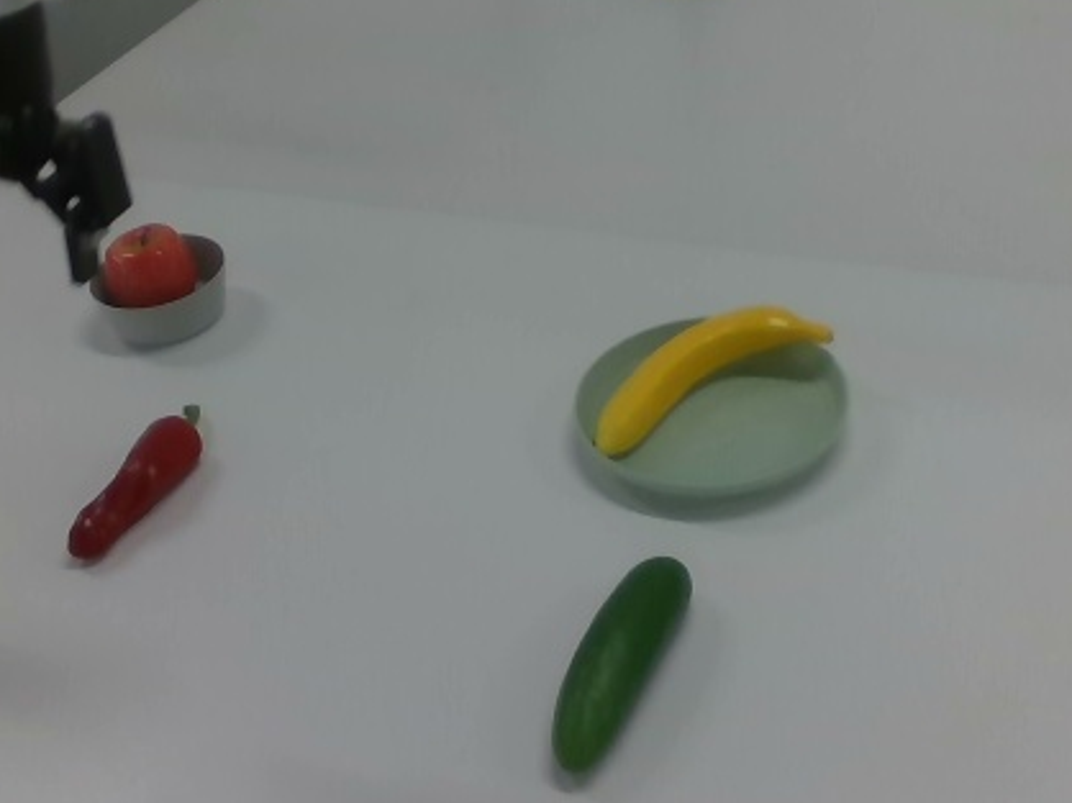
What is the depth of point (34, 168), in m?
0.868
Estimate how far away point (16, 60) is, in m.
0.824
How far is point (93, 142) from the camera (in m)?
0.848
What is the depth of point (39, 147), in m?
0.855
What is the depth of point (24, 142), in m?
0.856
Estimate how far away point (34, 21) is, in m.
0.829
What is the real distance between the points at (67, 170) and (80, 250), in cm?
4.6
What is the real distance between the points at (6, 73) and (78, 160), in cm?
5.9
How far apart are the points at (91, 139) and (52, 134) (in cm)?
2.6
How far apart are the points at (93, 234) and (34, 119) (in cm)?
7.9
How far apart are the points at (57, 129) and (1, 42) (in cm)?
5.9
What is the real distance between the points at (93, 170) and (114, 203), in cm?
3.0
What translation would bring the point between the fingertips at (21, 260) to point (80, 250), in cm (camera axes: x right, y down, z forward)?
4.3, -0.5, -3.3
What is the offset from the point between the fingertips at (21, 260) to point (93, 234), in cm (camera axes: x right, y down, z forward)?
5.0, -1.4, -3.2
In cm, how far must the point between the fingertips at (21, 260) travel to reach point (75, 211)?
7.3
